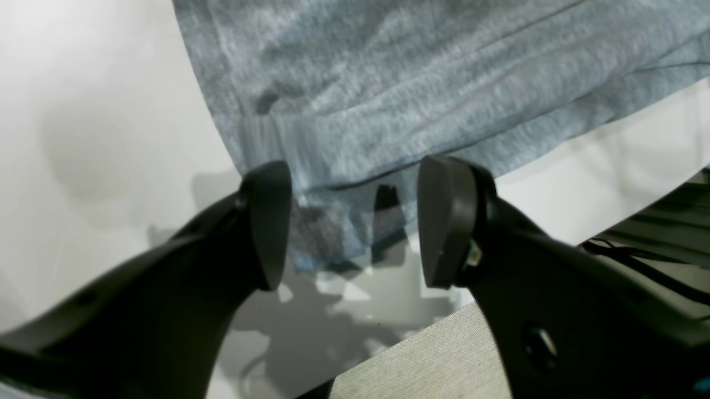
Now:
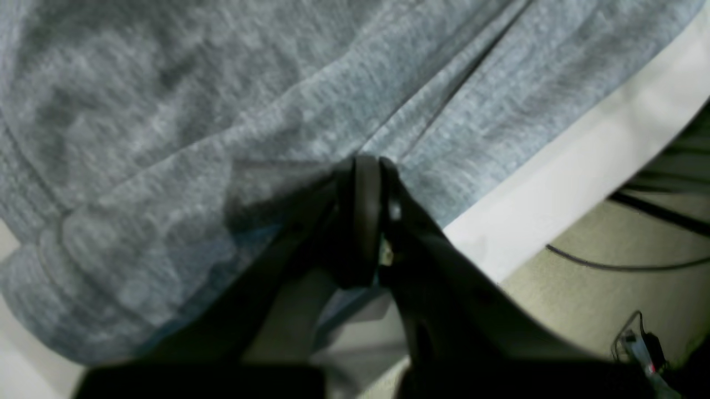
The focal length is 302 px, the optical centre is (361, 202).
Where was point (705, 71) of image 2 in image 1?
[649, 185]
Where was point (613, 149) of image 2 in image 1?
[585, 225]
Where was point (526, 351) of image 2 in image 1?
on the gripper
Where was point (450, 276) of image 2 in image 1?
on the gripper
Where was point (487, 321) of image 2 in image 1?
on the gripper
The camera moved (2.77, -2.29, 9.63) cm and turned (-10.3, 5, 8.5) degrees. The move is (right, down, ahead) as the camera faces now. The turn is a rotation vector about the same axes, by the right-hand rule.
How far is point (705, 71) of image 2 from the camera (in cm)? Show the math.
Match in image 1: (649, 185)
Lens distortion: too large to triangulate
Estimated depth ≈ 14.1 cm
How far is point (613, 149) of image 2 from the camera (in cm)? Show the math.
Match in image 1: (585, 225)
Lens distortion: small
Corrected for the turn = (585, 225) rotated by (10.3, -5, -8.5) degrees = (546, 141)
Shift in x = 546 - 613 = -67 px
Pixels from centre = 546 - 361 = 185 px
Depth = (focal length · move right - pixels from centre · move ahead) / shift = (302 · 2.77 - 185 · 9.63) / (-67) = (836.54 - 1781.55) / (-67) = -945.01 / (-67) = 14.1 cm
